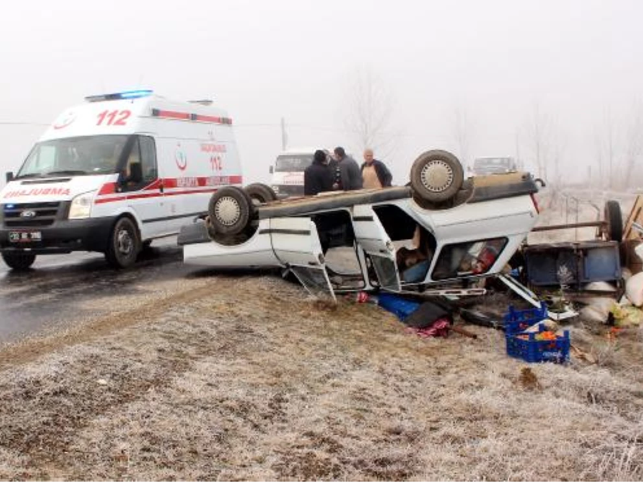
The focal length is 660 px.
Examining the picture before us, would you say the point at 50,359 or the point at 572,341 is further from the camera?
the point at 572,341

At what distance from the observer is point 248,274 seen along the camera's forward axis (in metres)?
8.73

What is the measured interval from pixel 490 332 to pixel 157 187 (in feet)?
19.4

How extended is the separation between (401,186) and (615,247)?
3.22 metres

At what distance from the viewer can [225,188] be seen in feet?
27.0

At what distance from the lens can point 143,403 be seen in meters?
4.16

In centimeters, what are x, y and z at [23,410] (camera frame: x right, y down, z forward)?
(-173, 99, 383)

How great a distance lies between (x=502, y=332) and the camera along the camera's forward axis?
7.43 metres

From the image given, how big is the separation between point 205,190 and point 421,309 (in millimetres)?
6038

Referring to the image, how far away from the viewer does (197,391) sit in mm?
4462

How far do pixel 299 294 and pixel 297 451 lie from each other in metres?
3.97

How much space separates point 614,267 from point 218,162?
7.28m

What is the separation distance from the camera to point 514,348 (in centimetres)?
648

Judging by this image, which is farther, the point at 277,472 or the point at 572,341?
the point at 572,341

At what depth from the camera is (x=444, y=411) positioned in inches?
191

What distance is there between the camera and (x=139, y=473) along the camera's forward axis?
11.1ft

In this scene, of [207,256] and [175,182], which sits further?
[175,182]

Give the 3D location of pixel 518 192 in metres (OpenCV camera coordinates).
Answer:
(2.20, -0.54, 7.40)

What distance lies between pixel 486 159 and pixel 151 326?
85.0 feet

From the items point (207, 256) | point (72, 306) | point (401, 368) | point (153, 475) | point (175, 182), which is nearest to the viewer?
point (153, 475)

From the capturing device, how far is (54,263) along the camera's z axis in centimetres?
1129

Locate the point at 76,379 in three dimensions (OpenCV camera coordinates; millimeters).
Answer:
(-1609, 910, 4339)

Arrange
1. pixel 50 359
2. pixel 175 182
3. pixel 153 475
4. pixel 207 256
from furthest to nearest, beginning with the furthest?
pixel 175 182, pixel 207 256, pixel 50 359, pixel 153 475
